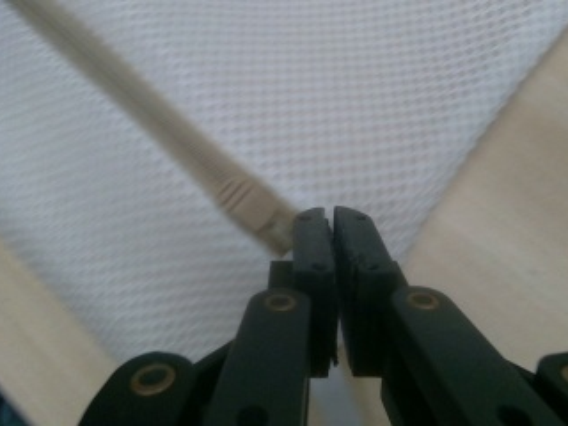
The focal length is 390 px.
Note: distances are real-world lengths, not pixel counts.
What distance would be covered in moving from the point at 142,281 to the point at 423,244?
9.6 centimetres

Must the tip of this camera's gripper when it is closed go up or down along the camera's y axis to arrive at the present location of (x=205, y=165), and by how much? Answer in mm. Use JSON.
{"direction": "up", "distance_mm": 23}

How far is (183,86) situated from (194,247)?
0.202 feet

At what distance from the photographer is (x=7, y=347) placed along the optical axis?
134 millimetres

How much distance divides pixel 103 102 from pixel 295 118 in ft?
0.24

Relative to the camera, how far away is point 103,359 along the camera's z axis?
12.9 cm

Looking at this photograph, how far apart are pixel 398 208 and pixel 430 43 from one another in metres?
0.06

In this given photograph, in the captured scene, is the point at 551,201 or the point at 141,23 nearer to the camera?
the point at 551,201

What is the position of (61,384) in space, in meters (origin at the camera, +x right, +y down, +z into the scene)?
(-0.074, 0.057, 0.129)

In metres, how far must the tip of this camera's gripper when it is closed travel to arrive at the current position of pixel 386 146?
0.04

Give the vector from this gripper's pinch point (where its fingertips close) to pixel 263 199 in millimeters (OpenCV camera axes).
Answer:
(-19, -11, 22)

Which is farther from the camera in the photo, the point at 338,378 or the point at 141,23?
the point at 141,23

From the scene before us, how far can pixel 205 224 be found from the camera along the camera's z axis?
13.4 cm

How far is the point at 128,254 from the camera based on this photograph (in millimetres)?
136

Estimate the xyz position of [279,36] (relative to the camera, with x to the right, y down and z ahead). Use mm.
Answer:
(-2, -67, 145)

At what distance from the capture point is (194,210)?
0.14 metres

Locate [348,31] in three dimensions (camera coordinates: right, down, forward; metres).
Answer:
(0.024, -0.068, 0.144)

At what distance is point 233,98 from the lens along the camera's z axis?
5.64 inches

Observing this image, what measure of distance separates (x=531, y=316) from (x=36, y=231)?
17.1 centimetres

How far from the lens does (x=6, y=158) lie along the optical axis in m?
0.15

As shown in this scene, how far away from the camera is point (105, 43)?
154 mm

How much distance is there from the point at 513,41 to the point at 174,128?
0.13 metres

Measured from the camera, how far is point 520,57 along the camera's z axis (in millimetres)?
132

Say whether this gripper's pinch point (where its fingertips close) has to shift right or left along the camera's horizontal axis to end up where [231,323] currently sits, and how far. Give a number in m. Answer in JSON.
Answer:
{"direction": "left", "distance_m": 0.028}
